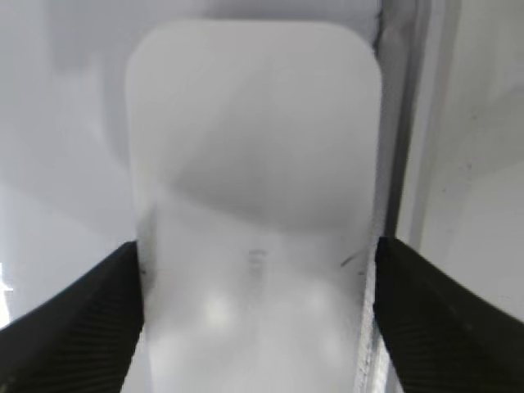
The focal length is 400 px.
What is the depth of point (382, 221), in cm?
14.3
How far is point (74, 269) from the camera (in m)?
0.14
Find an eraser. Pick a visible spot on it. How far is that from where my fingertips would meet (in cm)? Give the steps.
Where the fingertips would meet: pixel (260, 265), depth ~ 12.1 cm
Eraser: pixel (255, 181), depth ~ 10.2 cm
Forward = object depth - fingertip depth = 10.2 - 12.1 = -1.9 cm
Right of the fingertips ~ -0.1 cm
Down from the fingertips ~ -2.5 cm
Straight-line distance = sqrt(forward**2 + right**2 + down**2) = sqrt((-1.9)**2 + (-0.1)**2 + (-2.5)**2) = 3.1 cm
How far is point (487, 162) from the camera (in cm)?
13.8
